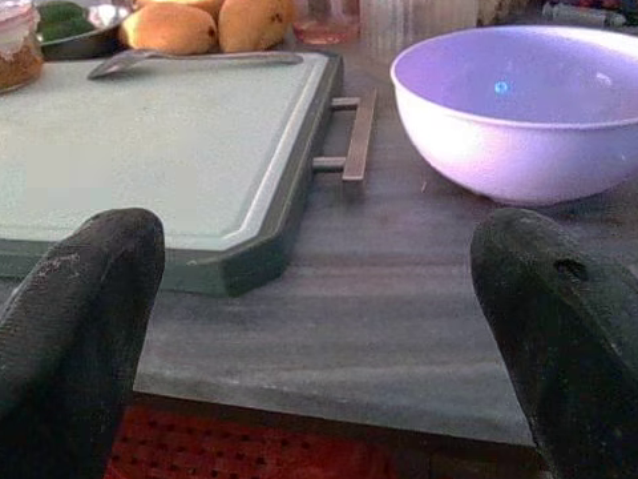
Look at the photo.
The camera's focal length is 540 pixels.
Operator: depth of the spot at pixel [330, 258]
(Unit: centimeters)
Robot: ~24.3 cm.
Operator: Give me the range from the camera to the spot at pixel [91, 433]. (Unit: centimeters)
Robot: ~6.8 cm.
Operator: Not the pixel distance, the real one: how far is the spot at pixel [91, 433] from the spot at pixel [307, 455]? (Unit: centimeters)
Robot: ~40.5 cm.
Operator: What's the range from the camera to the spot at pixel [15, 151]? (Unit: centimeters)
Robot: ~32.7 cm.
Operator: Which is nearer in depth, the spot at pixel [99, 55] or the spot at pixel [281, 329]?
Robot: The spot at pixel [281, 329].
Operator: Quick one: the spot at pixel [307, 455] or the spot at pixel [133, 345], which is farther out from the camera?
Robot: The spot at pixel [307, 455].
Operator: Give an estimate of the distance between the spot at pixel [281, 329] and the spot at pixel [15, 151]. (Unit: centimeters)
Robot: ~23.0 cm.
